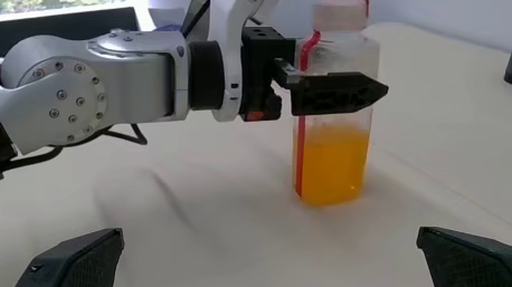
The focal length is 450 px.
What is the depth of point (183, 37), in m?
0.316
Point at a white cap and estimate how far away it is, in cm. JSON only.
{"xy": [335, 13], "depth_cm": 28.7}
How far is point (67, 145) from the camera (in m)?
0.289
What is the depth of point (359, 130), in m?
0.333
